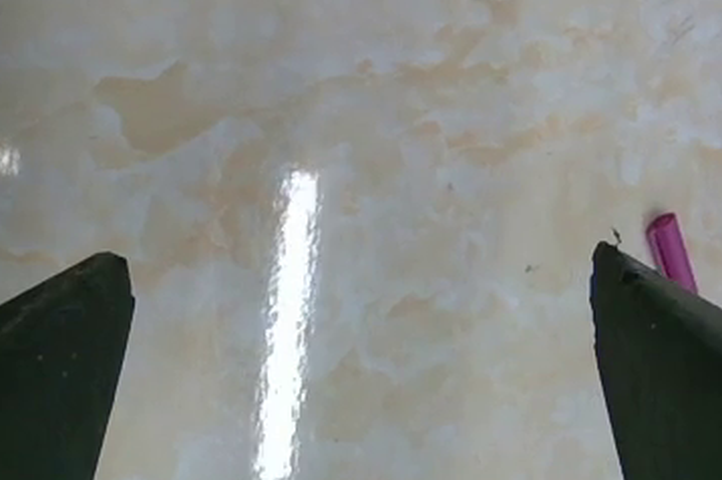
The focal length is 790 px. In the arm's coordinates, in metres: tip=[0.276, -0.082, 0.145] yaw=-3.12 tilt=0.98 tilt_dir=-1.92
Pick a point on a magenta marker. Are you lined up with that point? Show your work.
Magenta marker: at (664, 229)
Where the gripper would land if lowered straight down: (176, 230)
Error right in the image: about 0.228 m
Error up in the image: about -0.008 m
Image right, in the arm's axes = (cos(yaw), sin(yaw)) = (cos(-3.12), sin(-3.12)) = (-1.000, -0.022)
Image up, in the arm's axes = (-sin(yaw), cos(yaw)) = (0.022, -1.000)
Move = error right * image right + error up * image up = 0.228 * (-1.000, -0.022) + (-0.008) * (0.022, -1.000) = (-0.228, 0.003) m
Target = tip + move = (0.276, -0.082) + (-0.228, 0.003) = (0.048, -0.079) m
Length of the move = sqrt((-0.228)^2 + 0.003^2) = 0.228 m
Lined up (within 0.02 m)? 0.228 >= 0.02, so no
